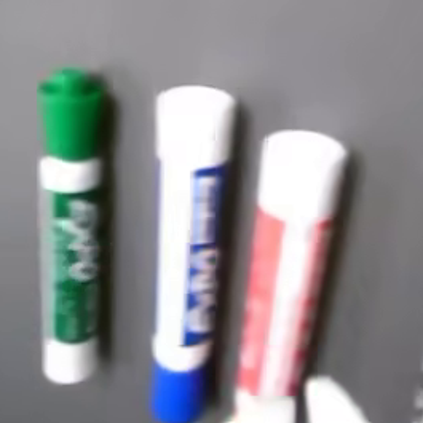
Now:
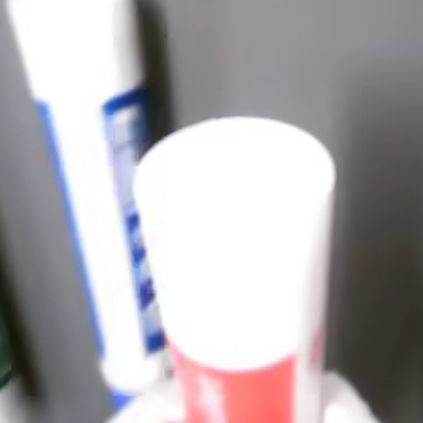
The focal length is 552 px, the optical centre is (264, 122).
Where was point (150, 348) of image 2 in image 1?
[186, 340]
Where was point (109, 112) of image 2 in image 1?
[197, 176]
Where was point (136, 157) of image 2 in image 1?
[209, 207]
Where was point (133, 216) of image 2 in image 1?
[196, 245]
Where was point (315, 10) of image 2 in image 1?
[350, 146]
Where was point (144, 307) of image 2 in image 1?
[189, 309]
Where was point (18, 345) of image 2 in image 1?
[105, 314]
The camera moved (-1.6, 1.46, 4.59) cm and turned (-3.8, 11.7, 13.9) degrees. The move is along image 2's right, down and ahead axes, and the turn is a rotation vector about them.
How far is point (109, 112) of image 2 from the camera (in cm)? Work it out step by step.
Same point in image 1: (197, 176)
Lens distortion: small
Corrected for the turn = (197, 176) rotated by (3.8, -11.7, -13.9) degrees = (91, 170)
Parallax in y = 170 - 112 = 58 px
Pixels from centre = 170 - 122 = 48 px
Depth = (focal length * move down - pixels from centre * move ahead) / parallax = (552 * 1.46 - 48 * 4.59) / 58 = (805.92 - 220.32) / 58 = 585.6 / 58 = 10.1 cm
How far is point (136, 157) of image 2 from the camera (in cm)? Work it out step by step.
Same point in image 1: (209, 207)
Lens distortion: small
Corrected for the turn = (209, 207) rotated by (3.8, -11.7, -13.9) degrees = (112, 198)
Parallax in y = 198 - 157 = 41 px
Pixels from centre = 198 - 122 = 76 px
Depth = (focal length * move down - pixels from centre * move ahead) / parallax = (552 * 1.46 - 76 * 4.59) / 41 = (805.92 - 348.84) / 41 = 457.08 / 41 = 11.1 cm
